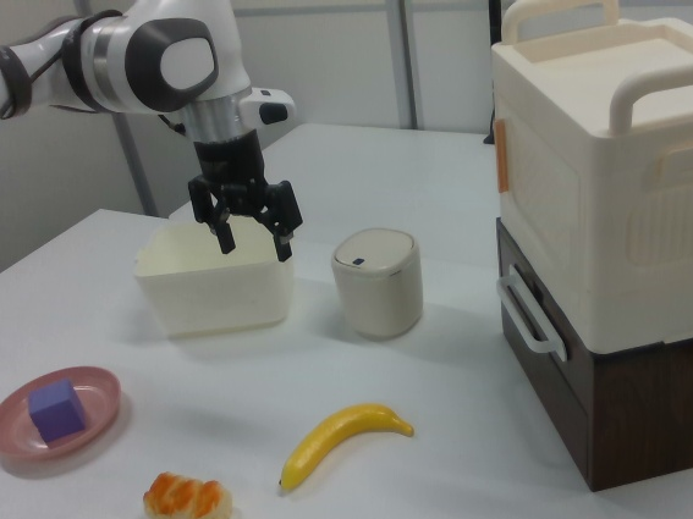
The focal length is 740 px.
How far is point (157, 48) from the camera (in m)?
0.720
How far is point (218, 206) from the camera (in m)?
0.929
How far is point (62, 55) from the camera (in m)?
0.756
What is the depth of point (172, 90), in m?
0.742
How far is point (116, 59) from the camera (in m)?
0.719
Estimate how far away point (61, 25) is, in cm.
77.9
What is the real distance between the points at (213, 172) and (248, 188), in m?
0.047
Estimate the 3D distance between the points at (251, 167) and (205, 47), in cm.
15.7
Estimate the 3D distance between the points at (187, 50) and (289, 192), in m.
0.210
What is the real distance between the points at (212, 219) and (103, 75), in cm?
25.6
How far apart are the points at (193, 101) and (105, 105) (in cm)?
9.5
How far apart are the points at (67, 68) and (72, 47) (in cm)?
2.3
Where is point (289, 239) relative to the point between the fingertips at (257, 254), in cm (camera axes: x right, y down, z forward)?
4.6, -1.6, -3.6
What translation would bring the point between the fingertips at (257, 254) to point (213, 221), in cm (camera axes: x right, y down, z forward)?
-5.4, -4.2, -1.3
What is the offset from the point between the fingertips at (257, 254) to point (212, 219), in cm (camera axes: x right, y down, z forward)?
-5.6, -4.5, -1.4
